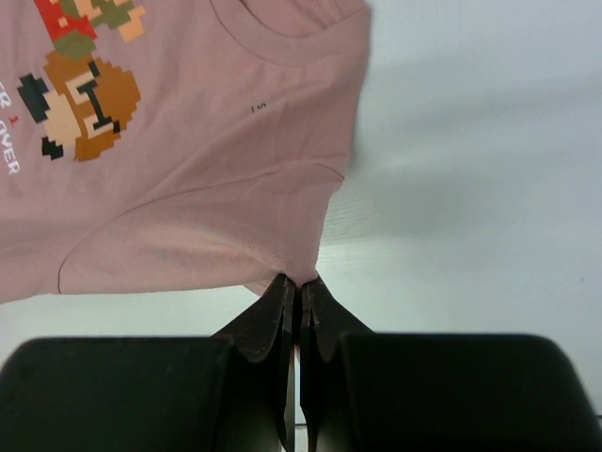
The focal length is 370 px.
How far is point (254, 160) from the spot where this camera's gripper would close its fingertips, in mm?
184

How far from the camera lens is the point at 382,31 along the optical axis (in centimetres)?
28.7

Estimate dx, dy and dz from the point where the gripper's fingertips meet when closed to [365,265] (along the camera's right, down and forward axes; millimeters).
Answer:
(62, 17, 193)

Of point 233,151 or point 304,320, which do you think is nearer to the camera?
point 304,320

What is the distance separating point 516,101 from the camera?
286 millimetres

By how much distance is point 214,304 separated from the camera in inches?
14.86

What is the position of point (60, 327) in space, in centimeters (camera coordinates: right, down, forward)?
(-26.9, 11.7, 41.7)

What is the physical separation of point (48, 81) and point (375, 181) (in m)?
0.31

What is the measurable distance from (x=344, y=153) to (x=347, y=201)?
0.141ft

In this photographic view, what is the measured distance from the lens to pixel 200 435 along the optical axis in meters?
0.03

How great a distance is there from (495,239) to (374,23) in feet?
0.67

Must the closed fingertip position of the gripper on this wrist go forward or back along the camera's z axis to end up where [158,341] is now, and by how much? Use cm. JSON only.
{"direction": "back", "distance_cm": 11.5}

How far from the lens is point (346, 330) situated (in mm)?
82

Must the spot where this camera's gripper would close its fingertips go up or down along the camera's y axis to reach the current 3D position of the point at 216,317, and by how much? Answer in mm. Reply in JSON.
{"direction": "down", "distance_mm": 75}

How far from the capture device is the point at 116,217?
33.5 centimetres

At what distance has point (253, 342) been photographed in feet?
0.24

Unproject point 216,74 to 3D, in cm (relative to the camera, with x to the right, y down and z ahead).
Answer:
(-6.9, -12.7, 31.3)

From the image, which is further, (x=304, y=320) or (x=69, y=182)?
(x=69, y=182)

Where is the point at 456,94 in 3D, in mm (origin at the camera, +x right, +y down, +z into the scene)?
(126, -103, 291)

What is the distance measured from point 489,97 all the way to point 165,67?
269 millimetres

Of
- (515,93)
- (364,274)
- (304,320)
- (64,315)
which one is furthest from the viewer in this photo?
(64,315)

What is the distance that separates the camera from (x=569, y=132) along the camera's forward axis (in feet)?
0.94

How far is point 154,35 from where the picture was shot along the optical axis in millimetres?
311

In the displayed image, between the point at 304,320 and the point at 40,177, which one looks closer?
the point at 304,320

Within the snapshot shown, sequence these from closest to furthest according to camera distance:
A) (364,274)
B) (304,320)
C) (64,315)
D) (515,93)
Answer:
(304,320)
(515,93)
(364,274)
(64,315)

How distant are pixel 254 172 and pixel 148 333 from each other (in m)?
0.22

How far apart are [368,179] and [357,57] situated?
0.10 metres
